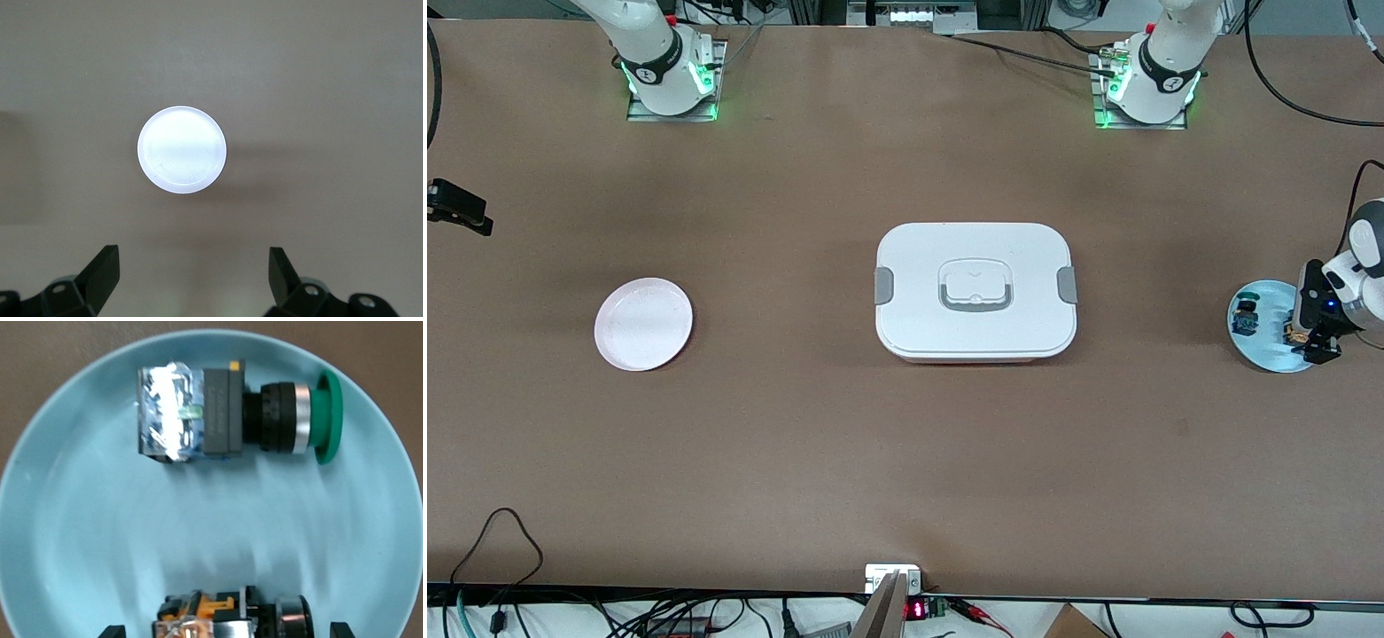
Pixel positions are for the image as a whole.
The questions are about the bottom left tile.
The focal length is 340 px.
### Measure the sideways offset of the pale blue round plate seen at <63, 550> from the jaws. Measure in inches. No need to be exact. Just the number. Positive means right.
-3

